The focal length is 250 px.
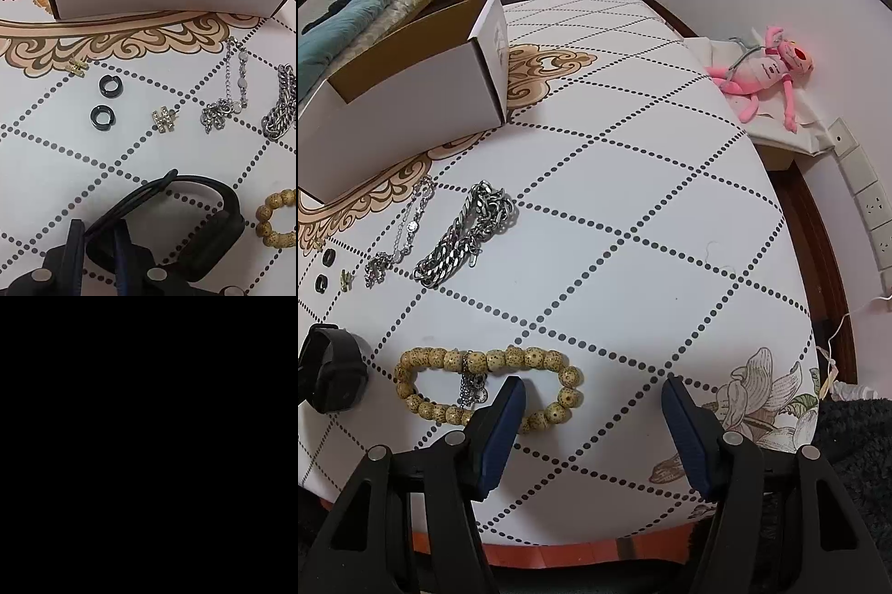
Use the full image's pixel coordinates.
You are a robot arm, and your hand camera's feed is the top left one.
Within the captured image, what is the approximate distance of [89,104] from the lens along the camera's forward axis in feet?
0.45

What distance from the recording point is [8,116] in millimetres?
128

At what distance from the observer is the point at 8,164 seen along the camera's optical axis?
12.3 cm

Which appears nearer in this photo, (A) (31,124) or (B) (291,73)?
(A) (31,124)

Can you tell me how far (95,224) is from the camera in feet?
0.39

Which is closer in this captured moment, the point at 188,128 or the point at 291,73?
the point at 188,128

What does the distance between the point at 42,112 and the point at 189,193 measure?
3.67 inches

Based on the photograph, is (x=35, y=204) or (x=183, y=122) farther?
(x=183, y=122)

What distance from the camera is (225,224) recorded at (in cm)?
11.7

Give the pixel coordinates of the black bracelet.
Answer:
[196,235]

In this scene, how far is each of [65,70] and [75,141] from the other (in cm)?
4.5

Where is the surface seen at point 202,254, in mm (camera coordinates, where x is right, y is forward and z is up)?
(28, 111, -50)

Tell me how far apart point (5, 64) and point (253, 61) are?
169 mm

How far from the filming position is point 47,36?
14.3 centimetres

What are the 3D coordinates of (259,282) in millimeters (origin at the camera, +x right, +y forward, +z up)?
(76, 132, -82)

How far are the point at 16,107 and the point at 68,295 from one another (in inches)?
4.33

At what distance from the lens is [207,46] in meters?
0.16

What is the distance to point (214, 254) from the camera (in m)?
0.11
